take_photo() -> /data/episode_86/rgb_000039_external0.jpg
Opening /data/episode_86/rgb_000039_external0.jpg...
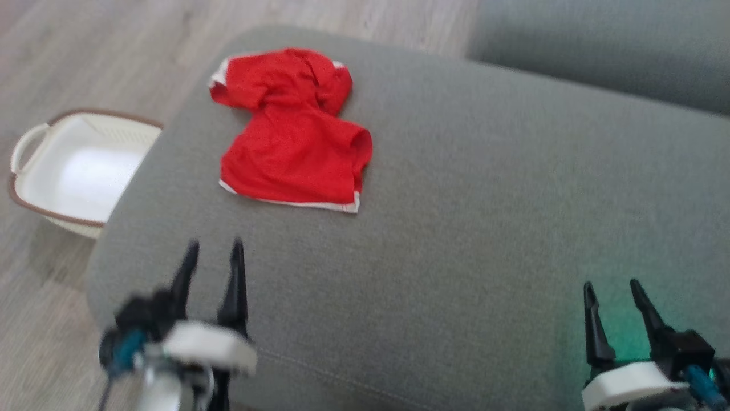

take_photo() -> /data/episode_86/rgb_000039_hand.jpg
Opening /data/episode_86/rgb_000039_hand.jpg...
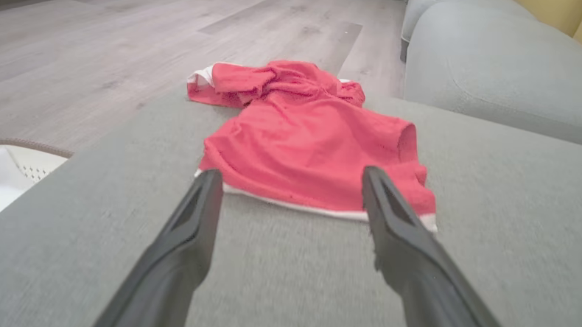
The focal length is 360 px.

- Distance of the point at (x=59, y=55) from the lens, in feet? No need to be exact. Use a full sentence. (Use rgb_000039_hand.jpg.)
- The camera depth at the point at (x=59, y=55) is 4 feet.
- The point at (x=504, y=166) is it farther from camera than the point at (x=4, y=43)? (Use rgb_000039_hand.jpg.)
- nope
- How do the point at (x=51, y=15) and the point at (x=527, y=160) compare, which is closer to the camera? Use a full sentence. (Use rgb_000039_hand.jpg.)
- In the comparison between the point at (x=51, y=15) and the point at (x=527, y=160), the closer to the camera is the point at (x=527, y=160).
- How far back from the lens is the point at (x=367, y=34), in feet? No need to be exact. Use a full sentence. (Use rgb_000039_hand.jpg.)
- As far as I can tell, the point at (x=367, y=34) is 7 feet from the camera.
